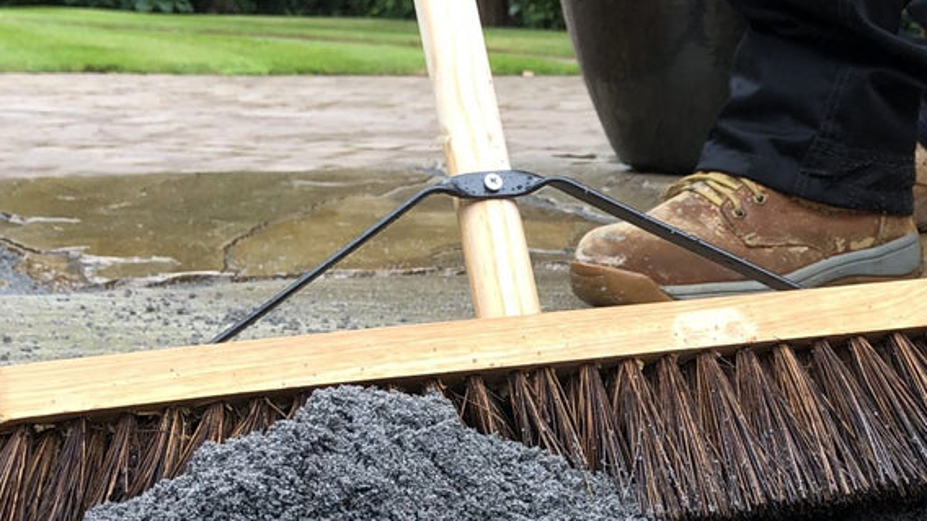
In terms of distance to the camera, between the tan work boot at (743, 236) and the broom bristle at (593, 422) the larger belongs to the tan work boot.
